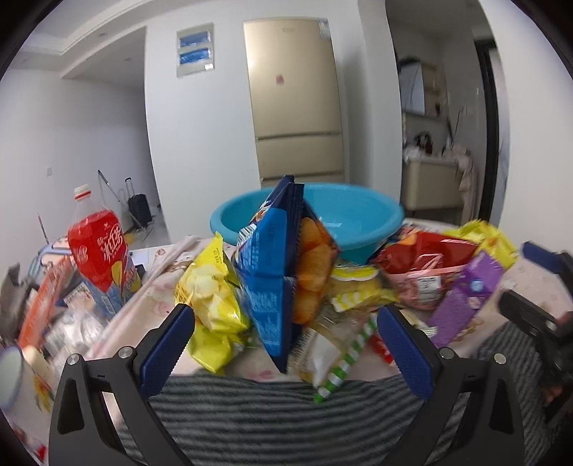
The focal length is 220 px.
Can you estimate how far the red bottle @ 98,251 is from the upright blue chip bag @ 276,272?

257 mm

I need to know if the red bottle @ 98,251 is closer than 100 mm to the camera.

Nope

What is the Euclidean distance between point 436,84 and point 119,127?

4019 mm

